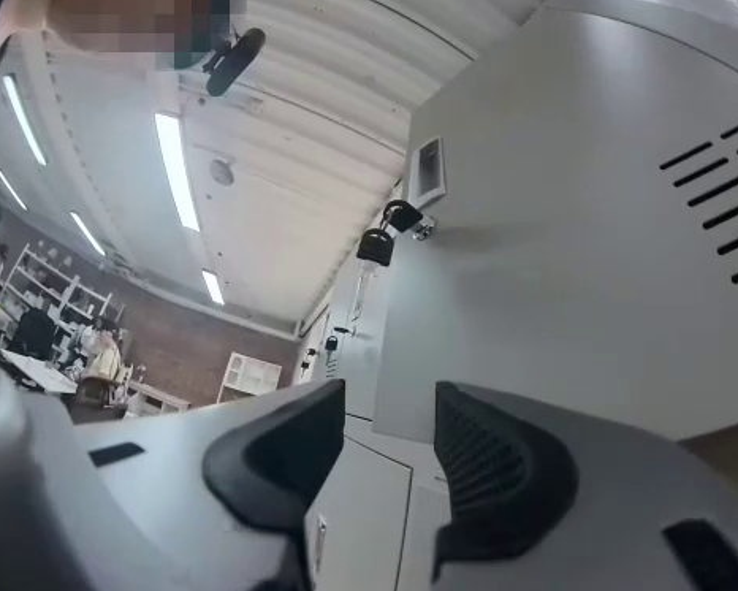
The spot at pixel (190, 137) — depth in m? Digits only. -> 1.43
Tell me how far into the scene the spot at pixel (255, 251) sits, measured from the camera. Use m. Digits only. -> 2.80
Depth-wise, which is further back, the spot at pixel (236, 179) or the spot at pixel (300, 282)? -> spot at pixel (300, 282)
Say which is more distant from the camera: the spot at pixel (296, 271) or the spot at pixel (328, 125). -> spot at pixel (296, 271)
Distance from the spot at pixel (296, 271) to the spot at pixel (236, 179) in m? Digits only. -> 1.47
